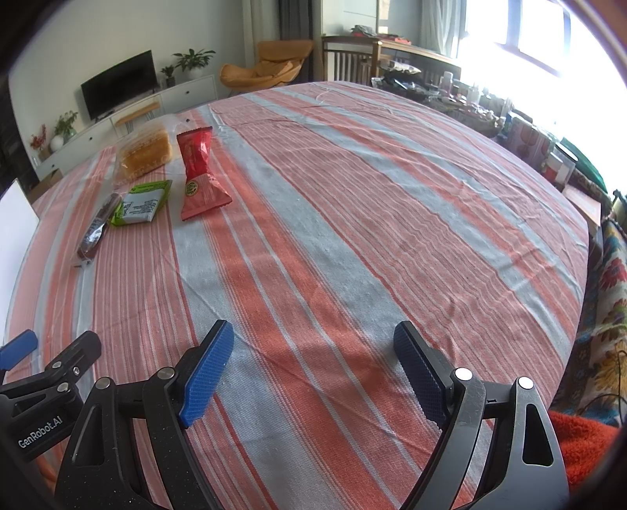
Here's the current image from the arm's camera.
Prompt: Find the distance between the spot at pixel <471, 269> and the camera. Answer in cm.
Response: 14.5 centimeters

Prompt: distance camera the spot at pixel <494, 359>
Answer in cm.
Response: 10.4 centimeters

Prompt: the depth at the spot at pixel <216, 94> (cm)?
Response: 201.4 centimeters

